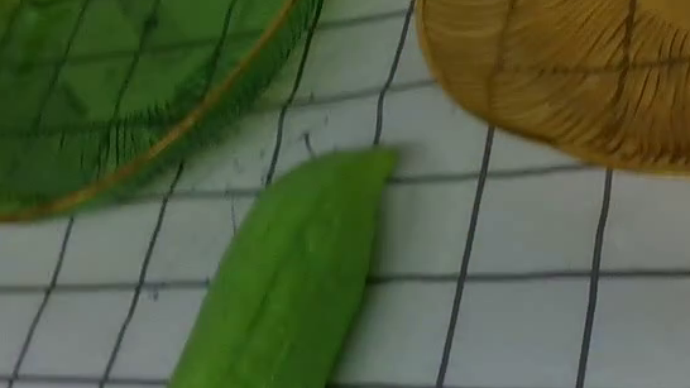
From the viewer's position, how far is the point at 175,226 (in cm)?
47.1

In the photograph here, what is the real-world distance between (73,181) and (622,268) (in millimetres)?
262

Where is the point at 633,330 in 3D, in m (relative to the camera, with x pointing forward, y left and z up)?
(0.337, -0.087, -0.041)

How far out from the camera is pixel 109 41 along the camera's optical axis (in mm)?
561

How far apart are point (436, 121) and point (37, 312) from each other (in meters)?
0.189

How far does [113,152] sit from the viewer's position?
1.683 ft

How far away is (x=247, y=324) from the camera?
14.60 inches

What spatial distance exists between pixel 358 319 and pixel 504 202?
2.55 inches

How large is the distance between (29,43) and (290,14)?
18.9 centimetres

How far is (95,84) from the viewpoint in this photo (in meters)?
0.550

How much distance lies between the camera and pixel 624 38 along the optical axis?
386 millimetres

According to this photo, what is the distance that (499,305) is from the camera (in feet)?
1.207

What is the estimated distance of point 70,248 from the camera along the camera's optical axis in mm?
501

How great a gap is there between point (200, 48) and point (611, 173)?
0.221 m

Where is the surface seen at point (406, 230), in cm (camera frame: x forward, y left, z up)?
(40.5, -2.2, -1.3)

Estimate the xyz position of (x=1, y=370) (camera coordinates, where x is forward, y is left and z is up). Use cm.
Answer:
(48.5, 13.7, -7.2)

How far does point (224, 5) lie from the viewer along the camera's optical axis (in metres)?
0.526

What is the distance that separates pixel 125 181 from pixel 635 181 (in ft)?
0.640
